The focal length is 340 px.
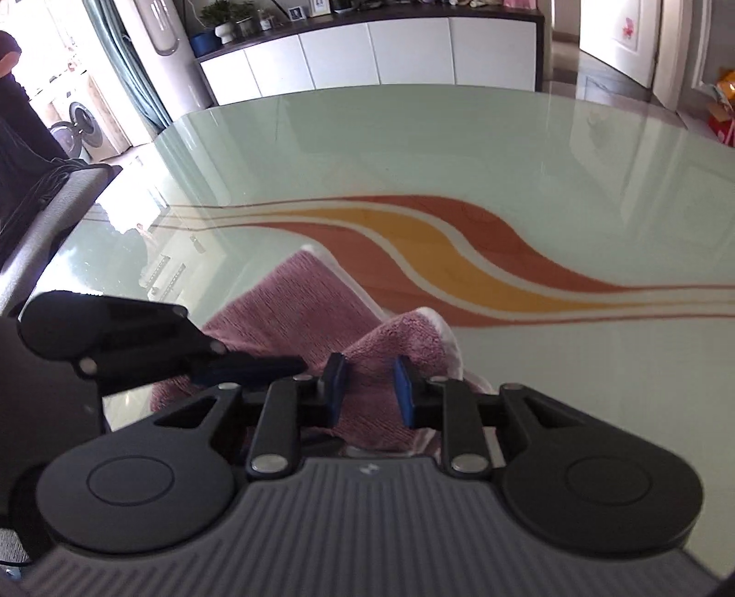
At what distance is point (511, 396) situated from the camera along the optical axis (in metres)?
0.08

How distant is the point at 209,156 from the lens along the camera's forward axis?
0.47 meters

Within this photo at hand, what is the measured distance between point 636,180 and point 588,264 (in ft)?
0.53

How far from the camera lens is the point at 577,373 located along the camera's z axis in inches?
7.44

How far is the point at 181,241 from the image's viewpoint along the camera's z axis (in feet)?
1.16

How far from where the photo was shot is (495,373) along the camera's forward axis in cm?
20.3

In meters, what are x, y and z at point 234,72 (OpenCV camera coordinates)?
(-0.820, -1.290, 1.625)

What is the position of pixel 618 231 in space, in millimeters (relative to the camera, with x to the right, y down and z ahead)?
(222, -51, 247)

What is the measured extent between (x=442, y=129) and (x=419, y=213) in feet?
0.53

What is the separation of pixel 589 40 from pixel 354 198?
2.65 metres

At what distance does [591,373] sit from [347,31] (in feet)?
5.50

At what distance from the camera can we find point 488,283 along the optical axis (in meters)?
0.24

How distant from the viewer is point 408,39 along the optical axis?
4.041 ft

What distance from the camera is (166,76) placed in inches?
64.32

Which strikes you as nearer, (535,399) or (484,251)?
(535,399)

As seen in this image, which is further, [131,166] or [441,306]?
[131,166]

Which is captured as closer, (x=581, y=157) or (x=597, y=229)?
(x=597, y=229)
